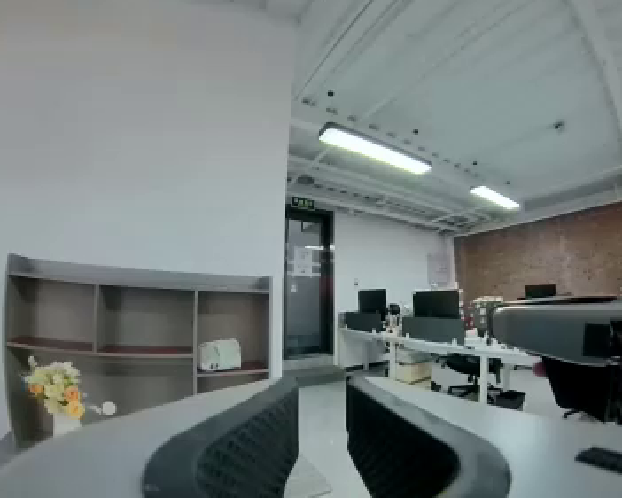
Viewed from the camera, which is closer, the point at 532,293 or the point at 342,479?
the point at 342,479

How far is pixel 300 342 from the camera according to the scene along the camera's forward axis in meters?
3.83

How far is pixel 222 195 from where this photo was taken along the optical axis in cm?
102.9

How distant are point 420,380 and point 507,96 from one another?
3055 millimetres

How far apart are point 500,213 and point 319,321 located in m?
3.94

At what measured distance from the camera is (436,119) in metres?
2.25

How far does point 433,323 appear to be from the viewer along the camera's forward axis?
2497 millimetres

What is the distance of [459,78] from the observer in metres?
1.71

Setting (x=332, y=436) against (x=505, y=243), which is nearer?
(x=332, y=436)

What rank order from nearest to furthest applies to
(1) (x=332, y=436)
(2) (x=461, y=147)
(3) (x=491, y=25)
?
1. (3) (x=491, y=25)
2. (1) (x=332, y=436)
3. (2) (x=461, y=147)

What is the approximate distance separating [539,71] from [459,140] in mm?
1130

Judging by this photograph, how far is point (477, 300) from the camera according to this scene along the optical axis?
2.33 metres

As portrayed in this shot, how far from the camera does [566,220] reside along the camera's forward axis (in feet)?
11.40

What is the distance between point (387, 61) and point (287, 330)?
342.8cm

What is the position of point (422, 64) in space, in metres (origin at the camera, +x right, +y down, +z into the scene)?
(0.810, -1.362, 1.653)

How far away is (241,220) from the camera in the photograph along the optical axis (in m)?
1.05

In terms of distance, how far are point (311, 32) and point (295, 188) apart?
91.56 inches

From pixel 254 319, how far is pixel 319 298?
122.84 inches

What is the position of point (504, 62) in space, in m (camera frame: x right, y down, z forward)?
(1.385, -1.359, 1.445)

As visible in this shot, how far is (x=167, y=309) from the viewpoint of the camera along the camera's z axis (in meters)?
0.88

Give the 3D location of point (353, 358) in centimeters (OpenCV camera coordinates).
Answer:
(65.3, 171.2, 395.5)

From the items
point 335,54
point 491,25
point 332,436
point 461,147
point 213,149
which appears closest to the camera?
point 213,149

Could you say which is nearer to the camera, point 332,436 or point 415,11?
point 415,11
